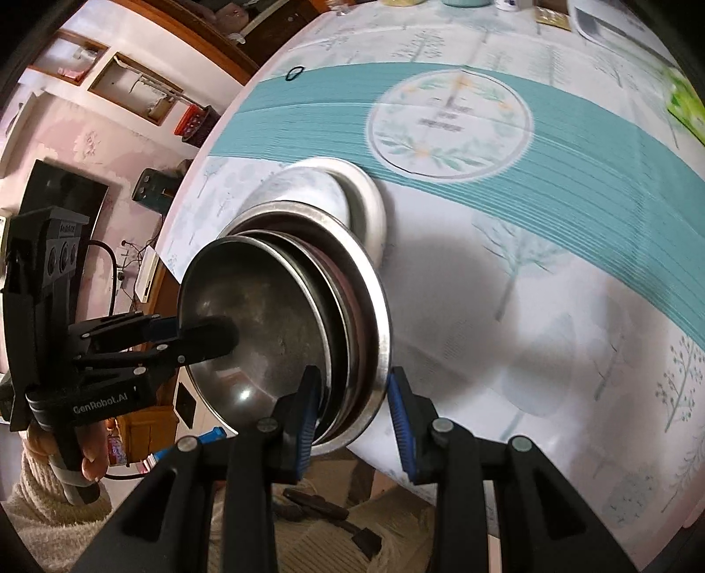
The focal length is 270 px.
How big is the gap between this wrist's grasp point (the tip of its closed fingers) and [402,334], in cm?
11.0

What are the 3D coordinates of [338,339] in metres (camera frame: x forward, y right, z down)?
(0.111, -0.006, 0.015)

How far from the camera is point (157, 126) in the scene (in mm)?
1017

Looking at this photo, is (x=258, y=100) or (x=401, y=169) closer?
(x=401, y=169)

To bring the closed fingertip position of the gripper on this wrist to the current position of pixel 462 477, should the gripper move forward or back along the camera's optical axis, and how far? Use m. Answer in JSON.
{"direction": "back", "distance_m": 0.076}

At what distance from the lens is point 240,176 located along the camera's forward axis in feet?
1.25

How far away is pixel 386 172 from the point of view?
261 millimetres

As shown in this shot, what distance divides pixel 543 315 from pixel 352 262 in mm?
166

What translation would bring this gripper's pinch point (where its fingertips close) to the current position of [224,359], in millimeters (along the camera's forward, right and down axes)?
(17, -79, -3)

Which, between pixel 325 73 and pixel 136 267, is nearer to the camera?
pixel 325 73

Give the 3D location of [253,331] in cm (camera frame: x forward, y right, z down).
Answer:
(14.5, -5.7, 1.6)

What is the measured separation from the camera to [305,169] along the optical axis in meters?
0.26

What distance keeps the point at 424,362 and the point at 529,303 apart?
103 mm

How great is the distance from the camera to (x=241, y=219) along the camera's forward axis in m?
0.14

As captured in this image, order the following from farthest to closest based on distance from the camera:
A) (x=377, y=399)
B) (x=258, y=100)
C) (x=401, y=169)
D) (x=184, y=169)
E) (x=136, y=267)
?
1. (x=136, y=267)
2. (x=184, y=169)
3. (x=258, y=100)
4. (x=401, y=169)
5. (x=377, y=399)

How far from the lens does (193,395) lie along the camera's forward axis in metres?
1.44

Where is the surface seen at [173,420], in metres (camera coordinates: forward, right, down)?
(1.548, -1.347, 0.874)

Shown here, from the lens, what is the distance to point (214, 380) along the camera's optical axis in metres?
0.14

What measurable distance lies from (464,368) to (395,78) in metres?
0.38

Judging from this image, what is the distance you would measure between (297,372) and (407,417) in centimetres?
7.4

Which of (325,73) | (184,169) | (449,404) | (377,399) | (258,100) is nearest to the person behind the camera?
(377,399)

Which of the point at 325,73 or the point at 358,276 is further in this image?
the point at 325,73

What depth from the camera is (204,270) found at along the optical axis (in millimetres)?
134

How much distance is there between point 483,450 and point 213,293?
0.499ft

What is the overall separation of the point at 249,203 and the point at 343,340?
0.869 ft

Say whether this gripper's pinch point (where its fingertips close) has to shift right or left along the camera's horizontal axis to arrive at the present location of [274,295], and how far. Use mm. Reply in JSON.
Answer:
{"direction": "left", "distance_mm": 43}

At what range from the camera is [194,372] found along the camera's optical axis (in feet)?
0.46
